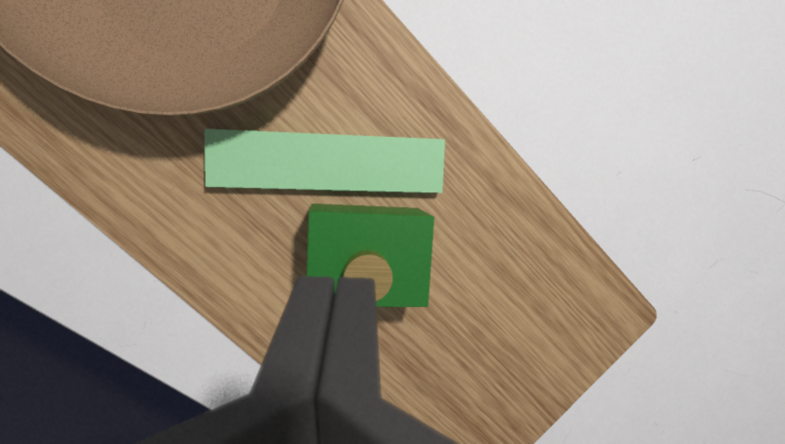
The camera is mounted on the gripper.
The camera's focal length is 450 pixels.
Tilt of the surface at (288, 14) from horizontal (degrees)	32 deg
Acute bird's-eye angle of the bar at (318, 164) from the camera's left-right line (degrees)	2 deg
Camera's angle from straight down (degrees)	11 deg
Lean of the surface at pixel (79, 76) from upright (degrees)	26 deg
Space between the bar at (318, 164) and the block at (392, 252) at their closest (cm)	1.0 cm
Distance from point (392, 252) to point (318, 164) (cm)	7.4 cm
